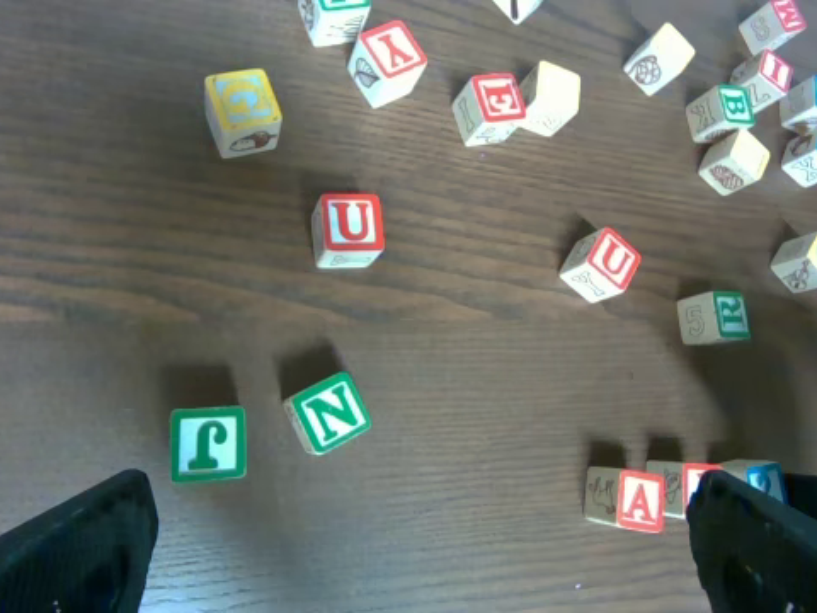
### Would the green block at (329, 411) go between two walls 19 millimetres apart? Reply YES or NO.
NO

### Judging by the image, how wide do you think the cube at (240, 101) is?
roughly 34 millimetres

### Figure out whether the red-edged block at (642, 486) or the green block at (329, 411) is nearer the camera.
the green block

